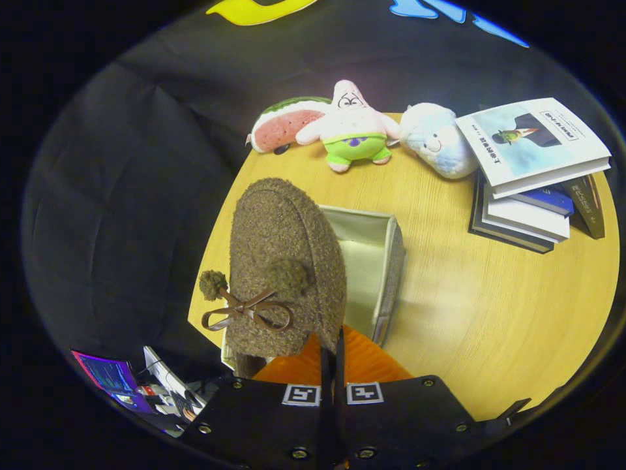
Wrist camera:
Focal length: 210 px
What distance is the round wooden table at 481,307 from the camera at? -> 9.8 in from the camera.
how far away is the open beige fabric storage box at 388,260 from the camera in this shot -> About 7.6 in.
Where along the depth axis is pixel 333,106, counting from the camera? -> Somewhere near 15.8 in.
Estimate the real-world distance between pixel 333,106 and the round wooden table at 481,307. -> ~21.4 in
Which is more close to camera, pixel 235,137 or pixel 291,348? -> Pixel 291,348 sits closer.
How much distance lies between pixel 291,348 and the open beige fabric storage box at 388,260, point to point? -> 5.2 in or so.
